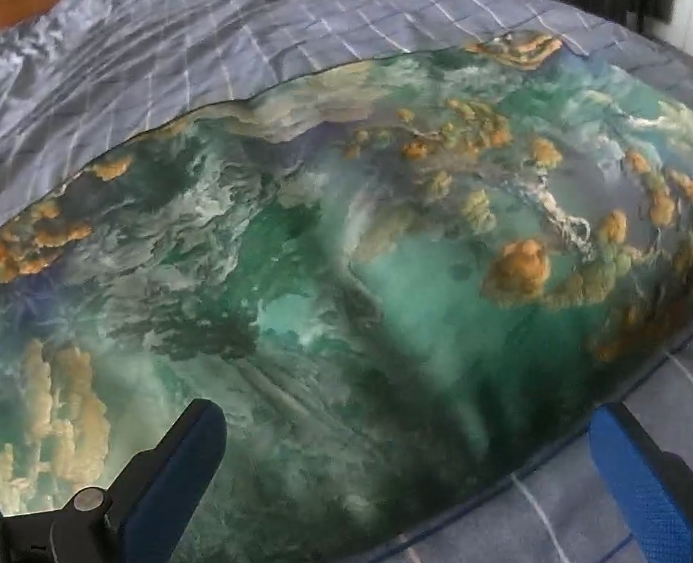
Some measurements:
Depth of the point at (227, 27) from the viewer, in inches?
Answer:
23.7 in
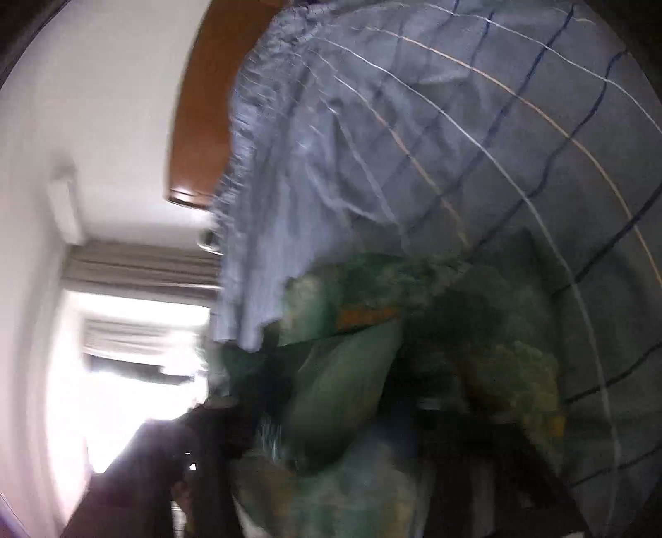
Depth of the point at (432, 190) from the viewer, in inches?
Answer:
6.3 in
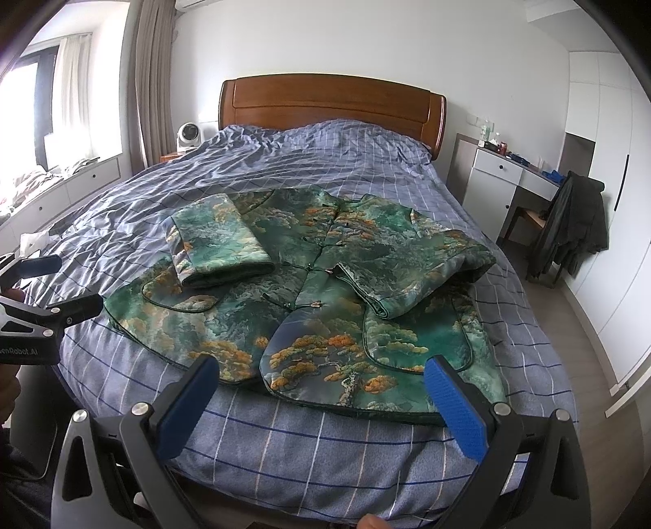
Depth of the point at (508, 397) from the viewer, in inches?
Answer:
8.9 in
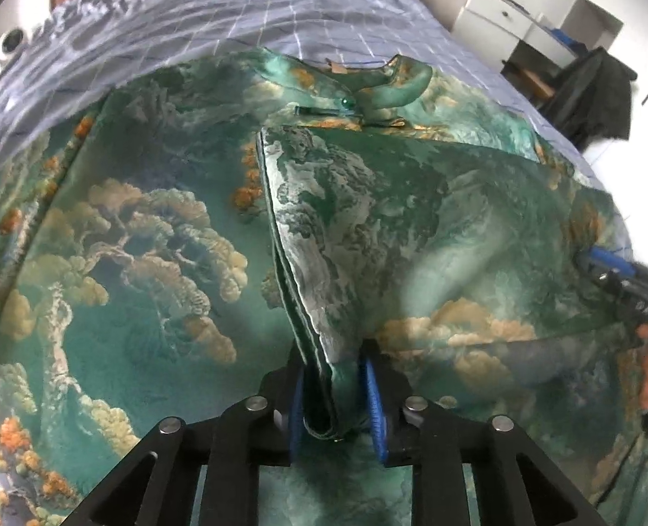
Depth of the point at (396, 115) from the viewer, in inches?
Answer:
8.2 in
